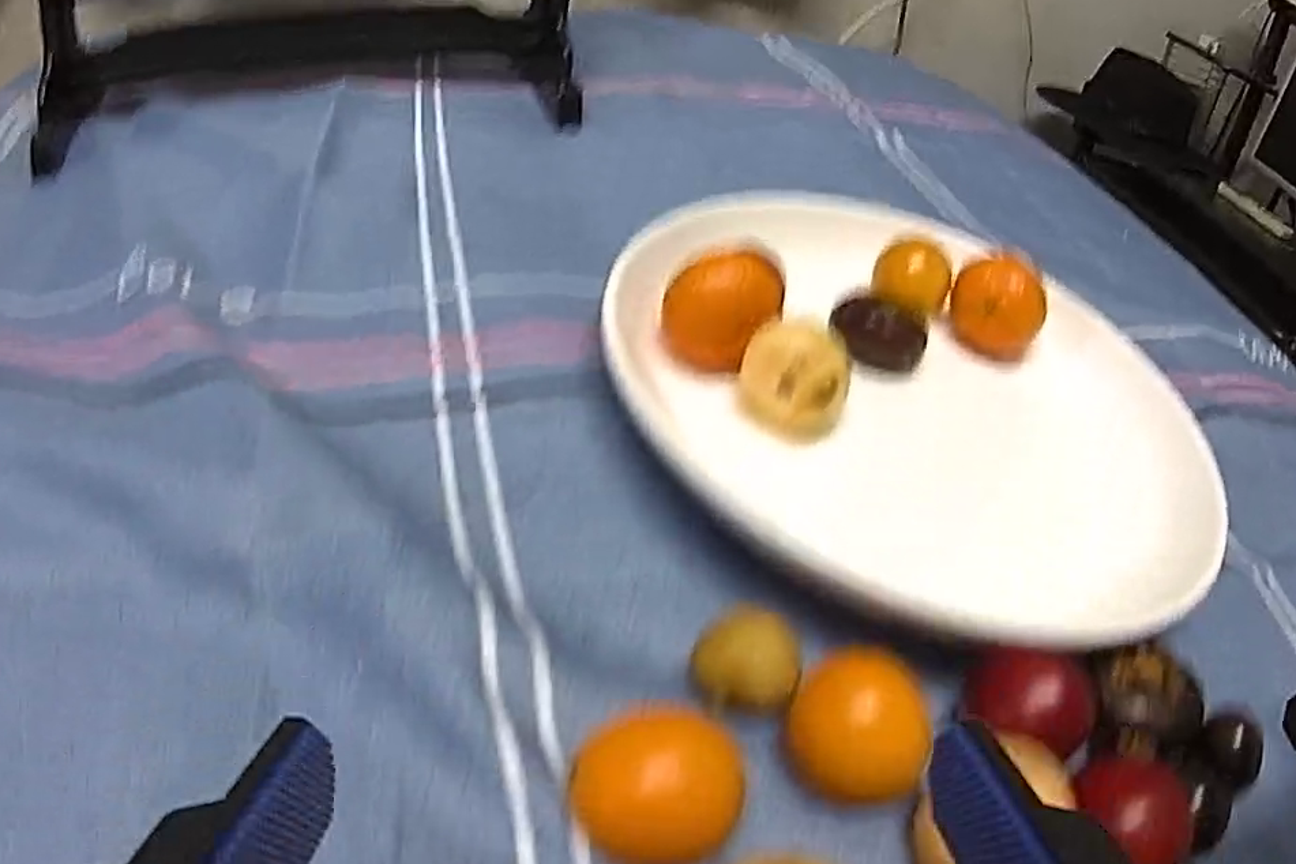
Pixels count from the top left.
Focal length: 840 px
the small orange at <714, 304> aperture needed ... 3.5cm
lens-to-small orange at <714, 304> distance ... 28.5cm
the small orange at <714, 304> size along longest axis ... 5.0cm
